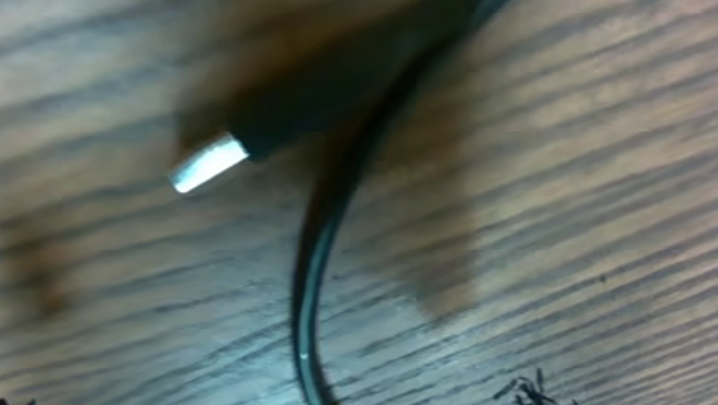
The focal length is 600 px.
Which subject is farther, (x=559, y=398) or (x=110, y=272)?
(x=559, y=398)

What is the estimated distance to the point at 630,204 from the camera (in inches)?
4.52

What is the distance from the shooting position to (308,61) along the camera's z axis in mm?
98

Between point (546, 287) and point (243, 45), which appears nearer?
point (243, 45)

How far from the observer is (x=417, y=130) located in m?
0.10

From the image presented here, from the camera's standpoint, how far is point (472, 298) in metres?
0.12

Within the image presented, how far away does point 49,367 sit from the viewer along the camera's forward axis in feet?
0.36

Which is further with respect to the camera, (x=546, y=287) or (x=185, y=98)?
(x=546, y=287)

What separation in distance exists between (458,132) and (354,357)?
4.8 centimetres

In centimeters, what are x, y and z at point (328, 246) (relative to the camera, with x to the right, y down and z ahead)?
(-0.6, 0.8, 10.8)

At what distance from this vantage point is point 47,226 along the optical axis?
0.329 ft

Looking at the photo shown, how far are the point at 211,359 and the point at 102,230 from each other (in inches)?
1.29

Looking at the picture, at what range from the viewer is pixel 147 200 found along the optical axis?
0.10 metres

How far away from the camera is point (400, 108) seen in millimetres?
102

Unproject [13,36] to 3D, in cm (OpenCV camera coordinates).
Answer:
(-5.4, -2.6, 9.0)

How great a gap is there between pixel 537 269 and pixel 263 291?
52 millimetres

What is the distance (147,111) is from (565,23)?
0.228 ft

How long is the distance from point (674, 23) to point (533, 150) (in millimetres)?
29

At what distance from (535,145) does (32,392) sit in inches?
4.18

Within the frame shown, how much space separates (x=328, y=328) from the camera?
11.5cm

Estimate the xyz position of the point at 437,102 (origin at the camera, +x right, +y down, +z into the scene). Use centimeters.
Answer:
(1.3, -1.7, 10.3)
